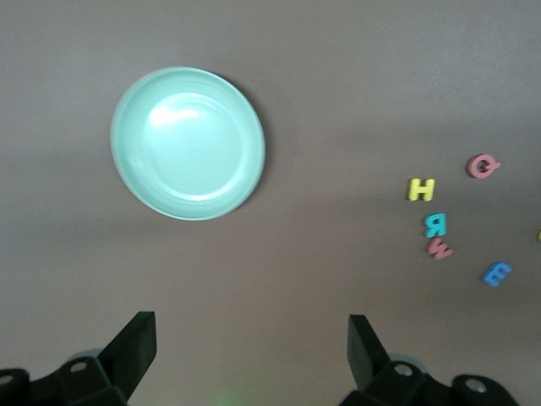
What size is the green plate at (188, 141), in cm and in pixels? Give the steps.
True size ~ 20.0 cm
Edge pixels: (112, 143), (264, 143)
Apparent size = 264 - 112 = 152 px
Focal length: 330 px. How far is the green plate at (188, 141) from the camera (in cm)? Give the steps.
Depth = focal length * true size / apparent size = 330 * 20.0 / 152 = 43.4 cm
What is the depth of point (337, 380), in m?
0.56
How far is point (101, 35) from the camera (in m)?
0.42
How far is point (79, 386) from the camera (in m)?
0.09
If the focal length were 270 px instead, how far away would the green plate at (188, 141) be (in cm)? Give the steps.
Depth = focal length * true size / apparent size = 270 * 20.0 / 152 = 35.5 cm
